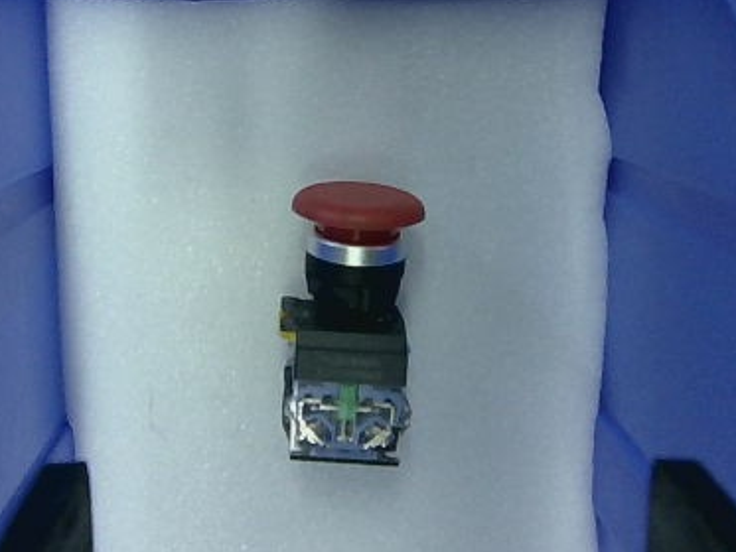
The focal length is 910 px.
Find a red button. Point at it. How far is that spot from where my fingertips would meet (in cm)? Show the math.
Where the fingertips would meet: at (378, 479), depth: about 16.0 cm
Red button: at (352, 211), depth: about 25.2 cm
Ahead = object depth - fingertip depth = 25.2 - 16.0 = 9.2 cm
Right of the fingertips: about 0.0 cm
Down from the fingertips: about -4.1 cm
Distance = sqrt(ahead^2 + right^2 + down^2) = sqrt(9.2^2 + 0.0^2 + (-4.1)^2) = 10.1 cm
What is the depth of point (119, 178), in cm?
28.4
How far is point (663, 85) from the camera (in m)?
0.241
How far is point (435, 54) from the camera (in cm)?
27.9
